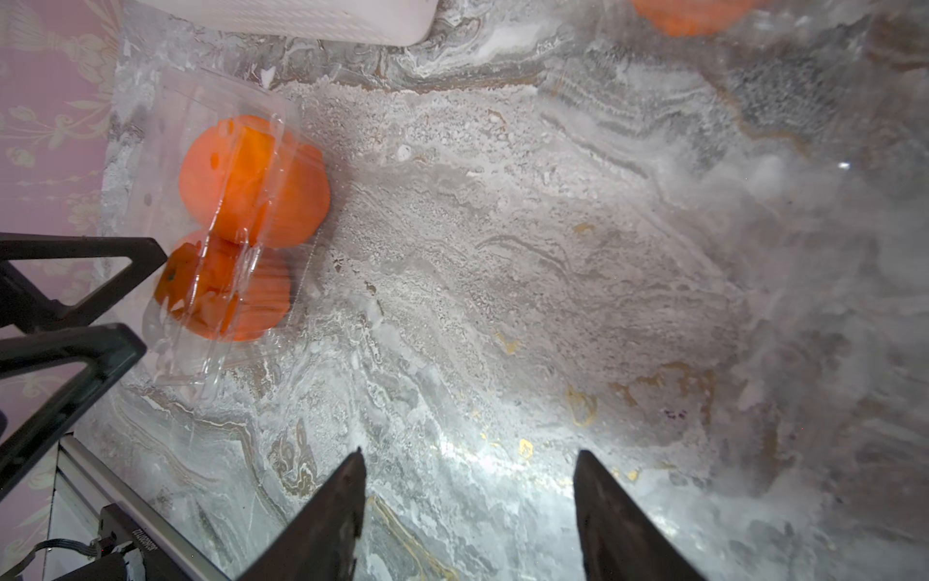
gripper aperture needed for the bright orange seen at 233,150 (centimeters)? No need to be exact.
Roughly 5 cm.
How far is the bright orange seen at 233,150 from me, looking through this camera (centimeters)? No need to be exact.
It's 17 cm away.
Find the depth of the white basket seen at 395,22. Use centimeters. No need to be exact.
The camera is 17 cm from the white basket seen at 395,22.
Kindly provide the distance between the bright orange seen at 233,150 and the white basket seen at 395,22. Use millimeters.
Close to 105 mm.
